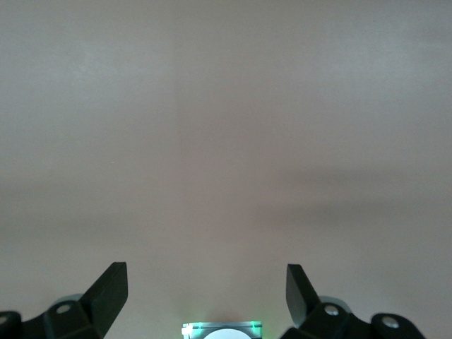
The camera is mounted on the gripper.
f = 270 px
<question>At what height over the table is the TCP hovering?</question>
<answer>42.1 cm</answer>
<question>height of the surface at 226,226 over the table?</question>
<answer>0.0 cm</answer>
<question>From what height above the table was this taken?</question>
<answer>56.7 cm</answer>
